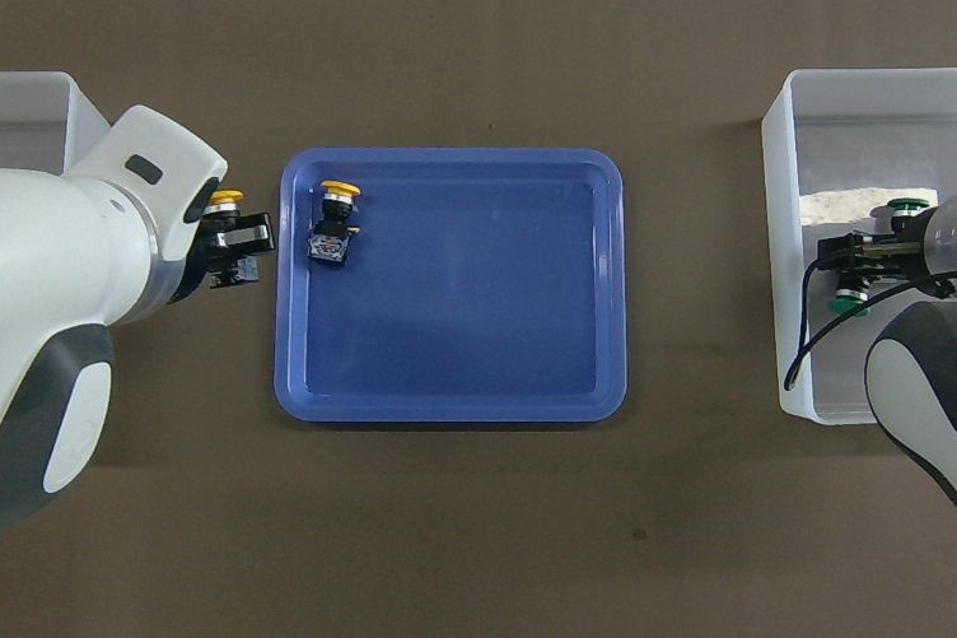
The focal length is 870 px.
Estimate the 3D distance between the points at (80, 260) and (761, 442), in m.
0.664
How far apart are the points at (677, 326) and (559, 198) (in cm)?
17.8
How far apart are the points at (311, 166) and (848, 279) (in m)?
0.546
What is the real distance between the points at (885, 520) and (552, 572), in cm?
33.0
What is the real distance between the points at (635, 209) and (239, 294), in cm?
41.1
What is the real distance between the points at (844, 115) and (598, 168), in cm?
26.3
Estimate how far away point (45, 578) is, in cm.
82.5
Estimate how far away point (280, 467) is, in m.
0.853
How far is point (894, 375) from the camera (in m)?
0.542
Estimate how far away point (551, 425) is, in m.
0.859
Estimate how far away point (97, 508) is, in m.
0.838
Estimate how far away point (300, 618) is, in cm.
83.7
